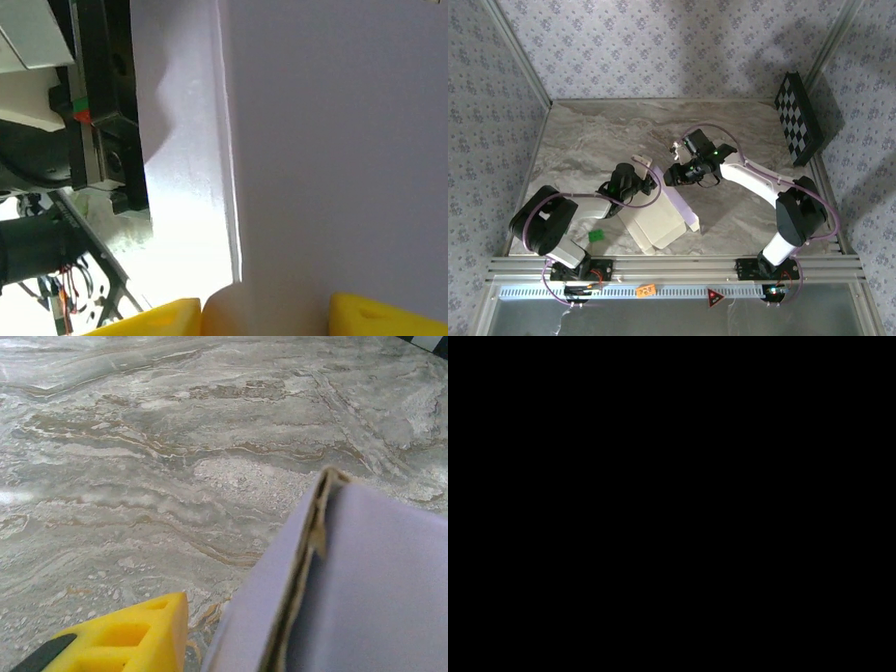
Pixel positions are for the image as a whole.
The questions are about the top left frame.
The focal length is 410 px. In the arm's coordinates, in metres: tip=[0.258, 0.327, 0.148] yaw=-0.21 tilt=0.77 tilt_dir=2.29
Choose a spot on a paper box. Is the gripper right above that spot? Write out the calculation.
Paper box: at (366, 151)
Where the gripper would land: (268, 315)
Offset right in the picture ≈ 0.010 m
Offset up in the picture ≈ 0.038 m
Picture right, in the arm's axes = (cos(yaw), sin(yaw)) = (cos(-0.21), sin(-0.21)) = (0.978, -0.208)
Picture up, in the arm's axes = (-sin(yaw), cos(yaw)) = (0.208, 0.978)
Move = offset right × picture right + offset up × picture up = 0.010 × (0.978, -0.208) + 0.038 × (0.208, 0.978) = (0.018, 0.035) m
Goal = tip + move = (0.258, 0.327) + (0.018, 0.035) = (0.276, 0.362) m
Length of the move = √(0.018² + 0.035²) = 0.039 m
Lined up (within 0.02 m)? 0.039 ≥ 0.02, so no
